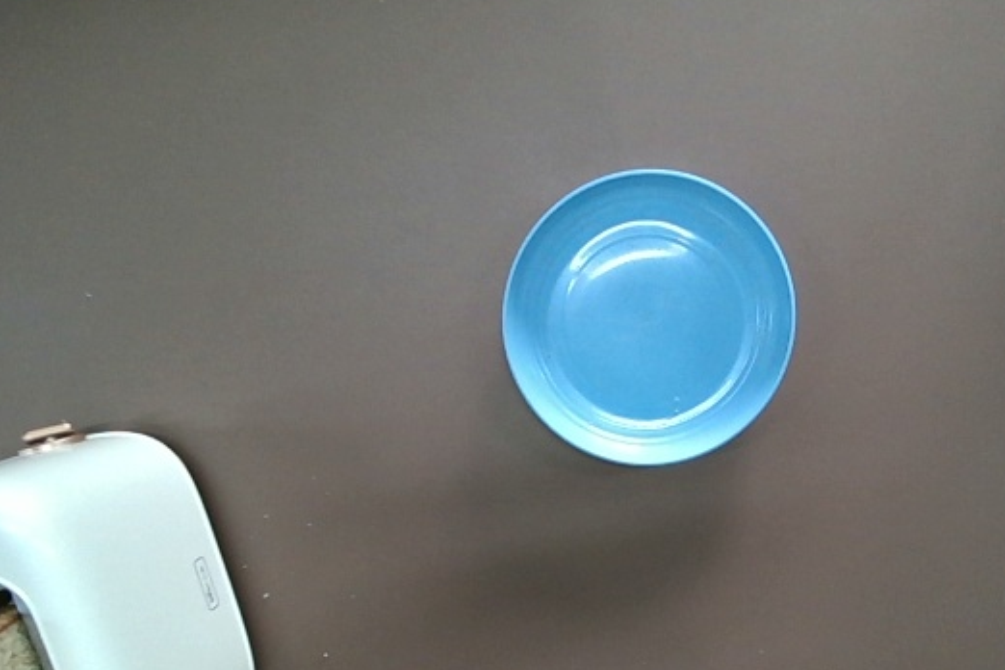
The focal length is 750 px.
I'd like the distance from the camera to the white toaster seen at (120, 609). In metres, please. 0.428m
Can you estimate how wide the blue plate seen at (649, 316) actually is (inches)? 7.8in
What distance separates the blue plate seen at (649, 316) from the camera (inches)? 20.6in
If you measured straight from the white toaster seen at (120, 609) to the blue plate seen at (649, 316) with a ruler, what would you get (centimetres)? 37.7cm
